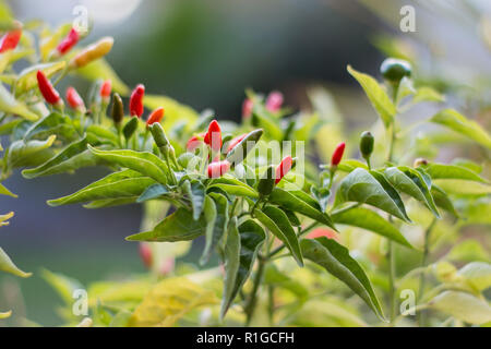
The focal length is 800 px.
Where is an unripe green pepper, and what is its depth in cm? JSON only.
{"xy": [117, 109], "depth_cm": 46.4}
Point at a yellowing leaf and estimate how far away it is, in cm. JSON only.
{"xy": [170, 302], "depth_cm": 51.1}
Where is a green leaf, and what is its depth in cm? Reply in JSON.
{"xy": [108, 189], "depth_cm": 41.3}
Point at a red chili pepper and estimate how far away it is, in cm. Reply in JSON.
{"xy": [48, 89], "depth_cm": 47.1}
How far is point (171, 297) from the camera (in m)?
0.51
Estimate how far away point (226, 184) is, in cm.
41.3
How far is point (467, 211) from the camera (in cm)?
57.3
